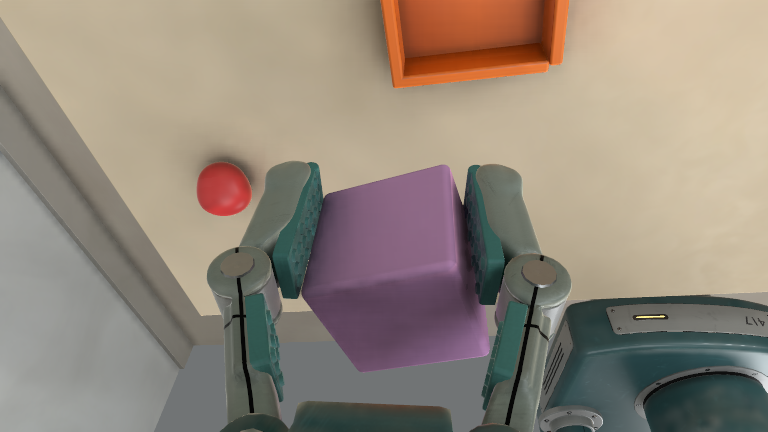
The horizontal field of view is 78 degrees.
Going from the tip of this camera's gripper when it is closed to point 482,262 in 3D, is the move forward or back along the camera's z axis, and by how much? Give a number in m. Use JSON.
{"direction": "back", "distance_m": 0.021}

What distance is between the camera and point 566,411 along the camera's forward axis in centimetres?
66.8

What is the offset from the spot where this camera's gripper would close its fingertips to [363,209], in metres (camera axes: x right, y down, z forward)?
(-0.007, 0.000, -0.002)

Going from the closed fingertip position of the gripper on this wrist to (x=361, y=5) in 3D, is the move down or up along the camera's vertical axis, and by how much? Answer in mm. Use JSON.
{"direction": "up", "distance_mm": 135}

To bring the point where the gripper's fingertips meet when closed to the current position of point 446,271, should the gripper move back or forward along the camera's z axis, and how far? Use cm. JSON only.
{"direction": "back", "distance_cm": 2.4}

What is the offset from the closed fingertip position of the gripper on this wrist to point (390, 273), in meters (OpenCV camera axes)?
(-0.001, 0.014, -0.021)

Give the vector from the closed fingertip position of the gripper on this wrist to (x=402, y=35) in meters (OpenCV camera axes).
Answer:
(0.010, -0.117, 0.190)

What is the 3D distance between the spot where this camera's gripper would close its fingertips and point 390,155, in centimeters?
26.7

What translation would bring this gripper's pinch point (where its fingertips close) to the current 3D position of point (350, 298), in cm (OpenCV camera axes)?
(-0.9, 2.0, -1.6)

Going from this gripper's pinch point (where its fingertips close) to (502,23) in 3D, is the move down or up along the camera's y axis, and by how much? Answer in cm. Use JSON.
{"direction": "up", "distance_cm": 12.1}

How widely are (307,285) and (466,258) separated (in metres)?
0.04

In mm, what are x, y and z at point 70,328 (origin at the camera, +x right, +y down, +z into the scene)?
(-1021, 366, 1533)

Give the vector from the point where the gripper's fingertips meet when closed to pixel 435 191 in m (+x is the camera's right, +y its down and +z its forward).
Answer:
(0.010, -0.004, -0.007)

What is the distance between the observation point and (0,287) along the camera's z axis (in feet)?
4.29

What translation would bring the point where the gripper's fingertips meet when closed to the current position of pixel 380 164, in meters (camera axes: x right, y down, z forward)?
(-0.005, -0.041, 0.269)

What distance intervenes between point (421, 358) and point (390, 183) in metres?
0.04

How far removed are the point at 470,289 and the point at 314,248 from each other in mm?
38

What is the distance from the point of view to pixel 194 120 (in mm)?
371

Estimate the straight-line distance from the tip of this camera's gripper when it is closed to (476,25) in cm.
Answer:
22.7

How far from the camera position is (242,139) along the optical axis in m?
0.38
